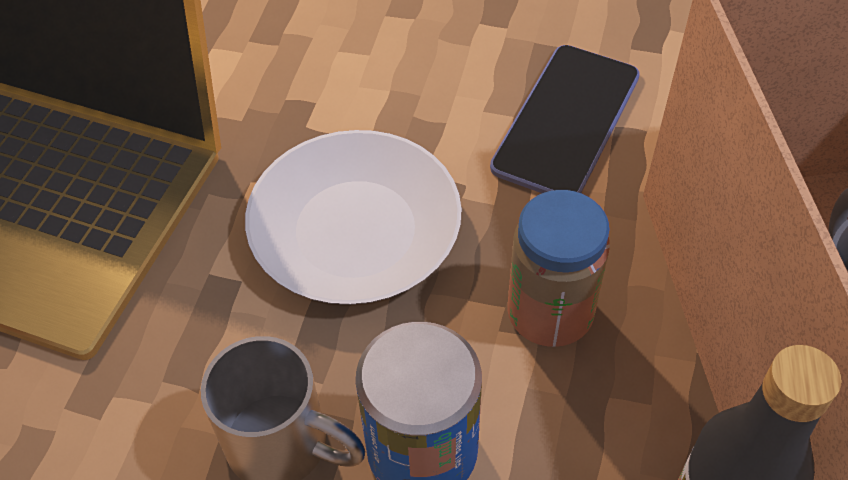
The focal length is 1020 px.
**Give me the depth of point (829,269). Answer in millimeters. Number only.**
506

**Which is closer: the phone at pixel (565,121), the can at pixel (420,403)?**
can

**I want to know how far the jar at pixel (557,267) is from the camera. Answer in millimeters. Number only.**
645

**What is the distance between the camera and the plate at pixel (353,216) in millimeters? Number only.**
793

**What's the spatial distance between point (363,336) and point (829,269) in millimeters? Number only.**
340

